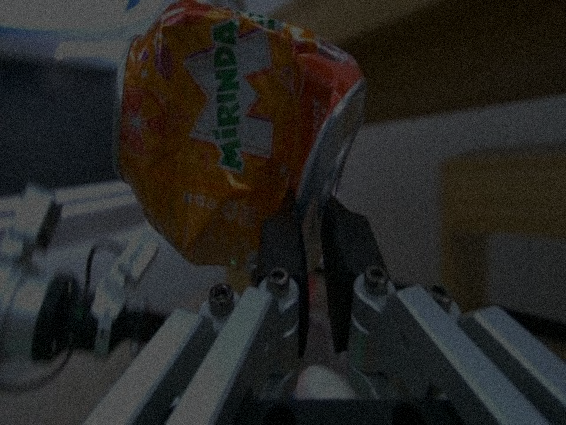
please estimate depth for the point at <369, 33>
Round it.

About 54 centimetres.

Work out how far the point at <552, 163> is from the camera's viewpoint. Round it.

Roughly 37 centimetres from the viewpoint.

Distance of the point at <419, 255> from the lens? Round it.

It's about 120 centimetres away.

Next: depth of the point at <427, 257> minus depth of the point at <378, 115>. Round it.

27 centimetres.

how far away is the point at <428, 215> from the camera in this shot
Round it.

It's about 115 centimetres away.

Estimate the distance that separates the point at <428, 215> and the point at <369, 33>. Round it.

Approximately 79 centimetres.

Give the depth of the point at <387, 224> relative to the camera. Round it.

128 centimetres.

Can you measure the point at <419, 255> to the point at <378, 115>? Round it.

54 centimetres or so.

